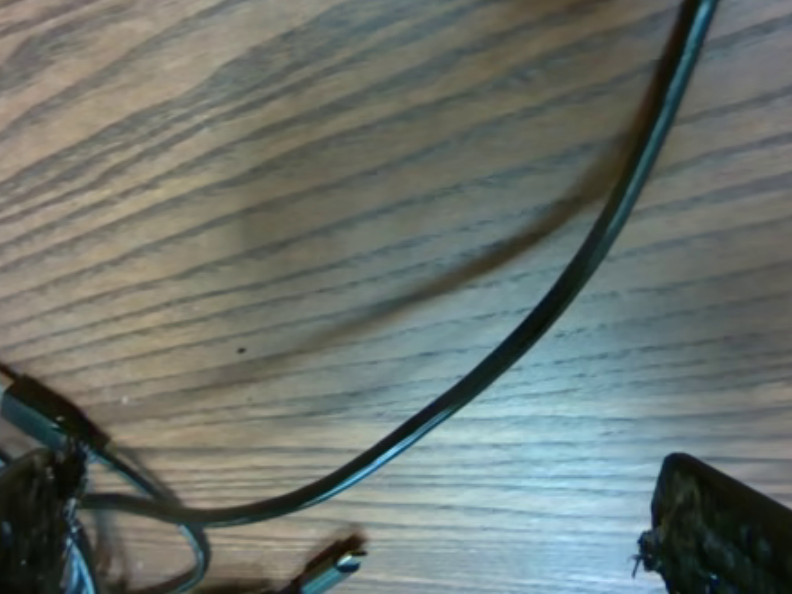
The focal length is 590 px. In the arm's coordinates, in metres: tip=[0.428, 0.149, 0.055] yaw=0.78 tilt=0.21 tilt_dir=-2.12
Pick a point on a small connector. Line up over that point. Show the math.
Small connector: at (35, 407)
Spot straight below the gripper: (421, 298)
Gap right in the image ≈ -0.125 m
Gap up in the image ≈ -0.054 m
Image right, in the arm's axes = (cos(yaw), sin(yaw)) = (cos(0.78), sin(0.78)) = (0.711, 0.703)
Image up, in the arm's axes = (-sin(yaw), cos(yaw)) = (-0.703, 0.711)
Move = gap right * image right + gap up * image up = -0.125 * (0.711, 0.703) + (-0.054) * (-0.703, 0.711) = (-0.051, -0.126) m
New position = tip + move = (0.428, 0.149) + (-0.051, -0.126) = (0.377, 0.023) m
Length of the move = sqrt((-0.051)^2 + (-0.126)^2) = 0.136 m
Lined up already (within 0.02 m)? 0.136 >= 0.02, so no
